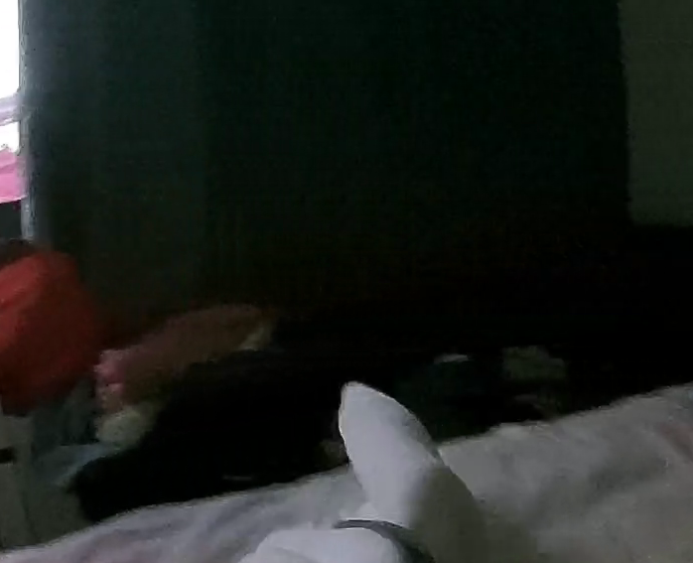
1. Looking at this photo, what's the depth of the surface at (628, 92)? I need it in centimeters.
~206.2 cm.
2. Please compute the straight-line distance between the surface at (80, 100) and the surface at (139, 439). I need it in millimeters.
~743 mm.
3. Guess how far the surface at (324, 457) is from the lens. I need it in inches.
~45.7 in.
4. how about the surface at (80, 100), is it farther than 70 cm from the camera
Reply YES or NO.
YES.
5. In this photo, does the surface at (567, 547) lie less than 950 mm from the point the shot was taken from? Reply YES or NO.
YES.
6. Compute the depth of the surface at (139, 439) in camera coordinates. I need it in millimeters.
~1131 mm.
